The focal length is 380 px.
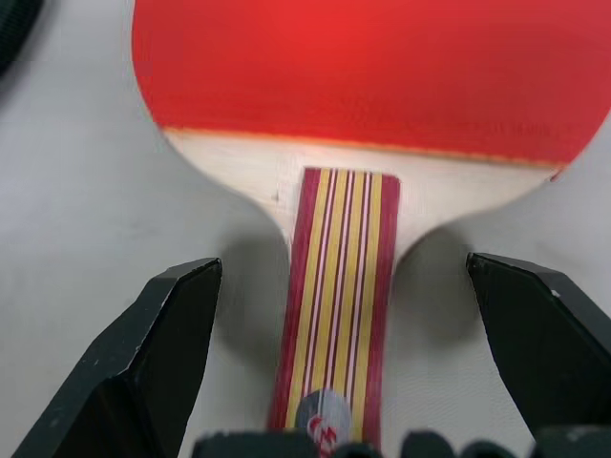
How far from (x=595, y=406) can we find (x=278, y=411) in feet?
0.203

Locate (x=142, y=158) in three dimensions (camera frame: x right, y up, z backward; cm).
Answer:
(-4.9, 2.2, -11.6)

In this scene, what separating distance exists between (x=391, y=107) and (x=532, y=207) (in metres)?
0.049

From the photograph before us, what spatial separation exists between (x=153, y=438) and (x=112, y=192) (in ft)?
0.252

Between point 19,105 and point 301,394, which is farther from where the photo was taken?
point 19,105

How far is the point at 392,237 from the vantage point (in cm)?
9.4

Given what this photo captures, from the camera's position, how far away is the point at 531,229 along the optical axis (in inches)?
4.11

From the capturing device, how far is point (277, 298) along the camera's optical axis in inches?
3.99

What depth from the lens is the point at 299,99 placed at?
0.109 meters

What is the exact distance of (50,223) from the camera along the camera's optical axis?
113 millimetres

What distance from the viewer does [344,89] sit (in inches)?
4.26

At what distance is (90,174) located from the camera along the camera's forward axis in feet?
0.382

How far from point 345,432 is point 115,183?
0.310ft

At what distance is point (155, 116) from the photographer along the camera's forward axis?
112mm

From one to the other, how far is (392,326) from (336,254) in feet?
0.080

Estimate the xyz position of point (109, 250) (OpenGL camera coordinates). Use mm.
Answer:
(-56, -6, -110)

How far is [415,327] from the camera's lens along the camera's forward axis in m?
0.098

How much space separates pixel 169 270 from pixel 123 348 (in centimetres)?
2.4

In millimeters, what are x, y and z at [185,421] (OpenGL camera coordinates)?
(-23, -38, -74)

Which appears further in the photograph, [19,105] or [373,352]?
[19,105]
